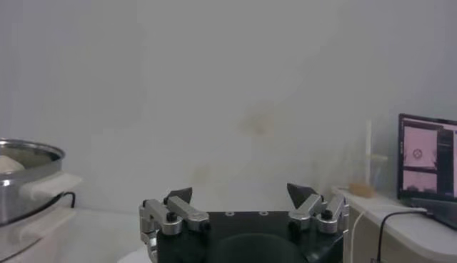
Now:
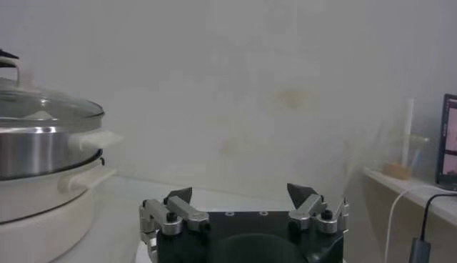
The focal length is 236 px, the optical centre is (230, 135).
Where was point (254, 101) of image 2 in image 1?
[222, 128]
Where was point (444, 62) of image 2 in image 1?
[397, 83]
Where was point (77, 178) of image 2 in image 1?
[30, 227]
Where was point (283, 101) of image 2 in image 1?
[250, 126]
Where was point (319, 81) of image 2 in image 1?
[283, 106]
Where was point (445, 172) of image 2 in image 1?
[405, 188]
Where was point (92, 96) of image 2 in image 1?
[62, 131]
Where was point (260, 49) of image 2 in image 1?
[225, 79]
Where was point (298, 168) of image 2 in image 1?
[269, 190]
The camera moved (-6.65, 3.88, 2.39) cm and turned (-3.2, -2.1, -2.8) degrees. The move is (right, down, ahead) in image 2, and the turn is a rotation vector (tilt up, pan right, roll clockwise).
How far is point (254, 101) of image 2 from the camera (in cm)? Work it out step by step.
In image 1: (222, 128)
Lens distortion: small
With the camera's turn undone = (222, 128) rotated by (3.2, 2.1, 2.8) degrees = (231, 115)
Shift in x = 231 - 254 = -23 px
Pixels from centre = 231 - 230 = 1 px
Depth = (focal length · move right - pixels from centre · move ahead) / shift = (236 · (-6.65) - 1 · 2.39) / (-23) = (-1569.4 - 2.39) / (-23) = -1571.79 / (-23) = 68.3 cm
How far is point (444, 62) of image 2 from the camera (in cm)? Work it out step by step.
In image 1: (397, 83)
Lens distortion: small
With the camera's turn undone = (397, 83) rotated by (3.2, 2.1, 2.8) degrees = (415, 76)
Shift in x = 415 - 444 = -29 px
Pixels from centre = 415 - 230 = 185 px
Depth = (focal length · move right - pixels from centre · move ahead) / shift = (236 · (-6.65) - 185 · 2.39) / (-29) = (-1569.4 - 442.15) / (-29) = -2011.55 / (-29) = 69.4 cm
